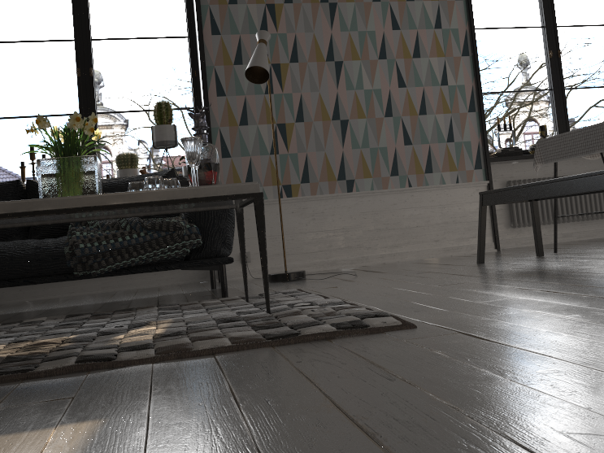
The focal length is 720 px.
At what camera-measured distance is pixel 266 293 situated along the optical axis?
2.68 metres

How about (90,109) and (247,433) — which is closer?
(247,433)

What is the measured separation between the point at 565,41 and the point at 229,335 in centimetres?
4279

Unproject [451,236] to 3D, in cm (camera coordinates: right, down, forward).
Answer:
(124, 8, 594)

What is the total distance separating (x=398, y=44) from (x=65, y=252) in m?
3.39

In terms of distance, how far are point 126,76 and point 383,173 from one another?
1265 inches

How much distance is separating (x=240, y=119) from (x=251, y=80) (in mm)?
965

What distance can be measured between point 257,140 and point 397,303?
3182 millimetres

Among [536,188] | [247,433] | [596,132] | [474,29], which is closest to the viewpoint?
[247,433]

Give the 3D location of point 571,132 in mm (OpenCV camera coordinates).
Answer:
(1710, -595, 4451)

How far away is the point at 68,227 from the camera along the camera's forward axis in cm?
429

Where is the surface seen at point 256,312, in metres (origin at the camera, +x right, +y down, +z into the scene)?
(-0.17, 0.32, 2.76)

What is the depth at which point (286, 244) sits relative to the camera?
18.7 feet

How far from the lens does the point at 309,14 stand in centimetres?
578

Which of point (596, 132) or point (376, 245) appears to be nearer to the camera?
point (596, 132)

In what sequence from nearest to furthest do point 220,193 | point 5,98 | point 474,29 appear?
point 220,193 → point 474,29 → point 5,98

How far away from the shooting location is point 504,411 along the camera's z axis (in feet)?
3.60

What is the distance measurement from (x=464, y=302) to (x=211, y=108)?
3519mm

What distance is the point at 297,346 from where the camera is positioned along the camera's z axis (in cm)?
197

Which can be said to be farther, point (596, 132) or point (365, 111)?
point (365, 111)

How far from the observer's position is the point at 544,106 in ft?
131

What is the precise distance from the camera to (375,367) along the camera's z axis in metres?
1.55

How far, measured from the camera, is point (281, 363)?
1.72 metres
